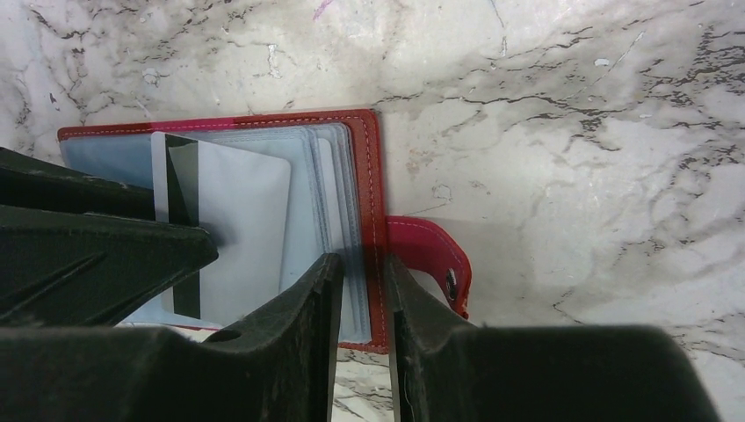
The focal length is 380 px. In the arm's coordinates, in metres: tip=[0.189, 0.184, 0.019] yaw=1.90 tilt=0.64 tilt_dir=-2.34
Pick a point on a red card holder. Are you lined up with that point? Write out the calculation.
Red card holder: pixel (412, 237)
Where the gripper would land if lowered vertically: (364, 258)
Gap right in the picture: about 0.018 m
Gap up in the picture: about 0.010 m
Picture right, in the arm's axes = (cos(yaw), sin(yaw)) = (cos(1.90), sin(1.90)) = (-0.323, 0.946)
Picture up, in the arm's axes = (-sin(yaw), cos(yaw)) = (-0.946, -0.323)
Move = gap right * picture right + gap up * picture up = 0.018 * (-0.323, 0.946) + 0.010 * (-0.946, -0.323) = (-0.015, 0.014) m
Target = tip + move = (0.189, 0.184) + (-0.015, 0.014) = (0.174, 0.198) m
Distance to move = sqrt((-0.015)^2 + 0.014^2) = 0.021 m
Lined up (within 0.02 m)? 0.021 >= 0.02, so no
